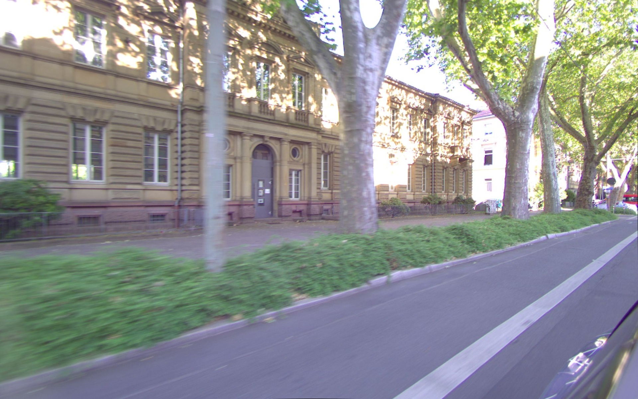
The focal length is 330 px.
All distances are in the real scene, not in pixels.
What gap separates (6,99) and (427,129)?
92.2 feet

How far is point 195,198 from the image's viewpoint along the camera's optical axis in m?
14.8

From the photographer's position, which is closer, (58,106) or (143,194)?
(58,106)

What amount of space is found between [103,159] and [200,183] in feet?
12.6

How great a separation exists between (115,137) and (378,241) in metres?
11.9

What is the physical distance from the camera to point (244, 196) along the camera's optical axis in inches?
638

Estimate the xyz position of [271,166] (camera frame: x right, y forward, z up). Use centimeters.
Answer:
(-238, 1814, 157)

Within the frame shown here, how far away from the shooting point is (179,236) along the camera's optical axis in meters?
11.2

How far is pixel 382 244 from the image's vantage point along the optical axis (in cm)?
639

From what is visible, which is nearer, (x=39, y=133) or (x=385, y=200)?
(x=39, y=133)

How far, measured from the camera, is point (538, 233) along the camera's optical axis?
477 inches

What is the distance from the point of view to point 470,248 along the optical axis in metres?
8.64

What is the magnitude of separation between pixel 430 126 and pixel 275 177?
18.1 metres

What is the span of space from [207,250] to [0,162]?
8613mm

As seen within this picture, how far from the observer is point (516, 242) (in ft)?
34.8

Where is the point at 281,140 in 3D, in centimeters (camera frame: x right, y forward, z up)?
(-177, 1784, 288)

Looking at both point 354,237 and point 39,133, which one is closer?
point 354,237

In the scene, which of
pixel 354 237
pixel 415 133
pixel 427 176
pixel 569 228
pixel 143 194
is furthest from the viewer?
pixel 427 176

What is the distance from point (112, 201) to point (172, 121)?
4.14 metres

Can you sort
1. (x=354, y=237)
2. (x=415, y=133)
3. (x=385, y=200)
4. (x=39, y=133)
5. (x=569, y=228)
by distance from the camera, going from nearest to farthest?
(x=354, y=237)
(x=39, y=133)
(x=569, y=228)
(x=385, y=200)
(x=415, y=133)

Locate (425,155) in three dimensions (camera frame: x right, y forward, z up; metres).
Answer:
(9.84, 29.27, 3.47)

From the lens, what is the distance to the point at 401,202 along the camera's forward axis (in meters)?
22.0

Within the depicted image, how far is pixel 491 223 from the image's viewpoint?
1212cm
